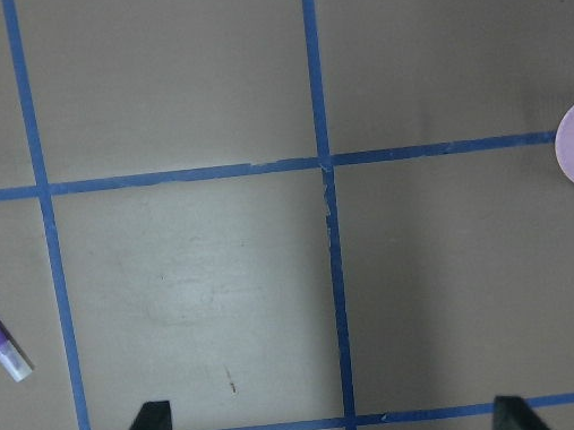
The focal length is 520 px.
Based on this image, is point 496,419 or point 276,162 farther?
point 276,162

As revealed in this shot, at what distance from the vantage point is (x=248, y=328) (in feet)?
1.527

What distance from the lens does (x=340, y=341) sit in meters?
0.468

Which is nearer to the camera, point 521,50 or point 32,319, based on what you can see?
point 521,50

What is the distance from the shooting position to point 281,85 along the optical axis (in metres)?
0.434

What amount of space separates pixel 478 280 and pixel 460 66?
18.3 centimetres

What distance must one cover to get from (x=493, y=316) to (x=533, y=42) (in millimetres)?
235

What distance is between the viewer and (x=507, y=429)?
0.134 m

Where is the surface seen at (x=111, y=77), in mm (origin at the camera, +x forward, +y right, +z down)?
(432, -144, -113)

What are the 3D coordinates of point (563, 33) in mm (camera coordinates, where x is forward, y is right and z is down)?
(429, 226, -148)

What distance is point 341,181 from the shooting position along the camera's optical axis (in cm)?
44.6

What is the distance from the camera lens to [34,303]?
460 millimetres

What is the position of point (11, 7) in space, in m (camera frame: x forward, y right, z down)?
(0.424, -0.221, -0.167)

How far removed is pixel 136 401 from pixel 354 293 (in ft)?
0.724

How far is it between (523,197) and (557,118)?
2.79 inches

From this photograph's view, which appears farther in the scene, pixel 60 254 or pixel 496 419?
pixel 60 254

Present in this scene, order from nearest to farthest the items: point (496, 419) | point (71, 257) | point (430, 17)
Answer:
point (496, 419) → point (430, 17) → point (71, 257)

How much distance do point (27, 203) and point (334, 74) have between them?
11.05 inches

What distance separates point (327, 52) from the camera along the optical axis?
0.430 m

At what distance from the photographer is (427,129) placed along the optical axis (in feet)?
1.444

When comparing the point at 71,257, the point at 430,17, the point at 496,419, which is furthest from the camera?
the point at 71,257

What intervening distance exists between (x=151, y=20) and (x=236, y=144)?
119 millimetres

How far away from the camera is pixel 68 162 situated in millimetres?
442
